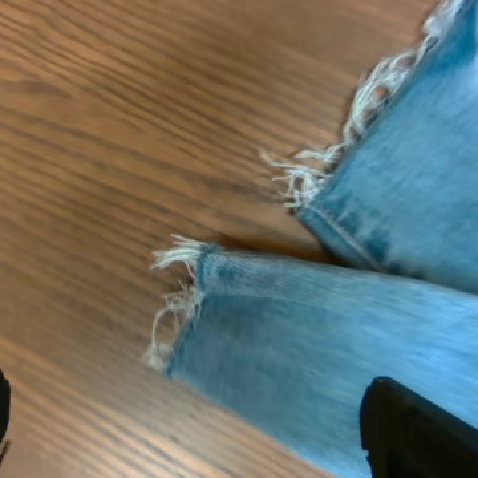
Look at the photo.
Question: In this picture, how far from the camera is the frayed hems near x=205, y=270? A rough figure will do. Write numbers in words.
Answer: One hundred ninety-two millimetres.

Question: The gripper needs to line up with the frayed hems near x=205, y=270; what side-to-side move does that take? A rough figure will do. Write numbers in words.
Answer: Eight millimetres right.

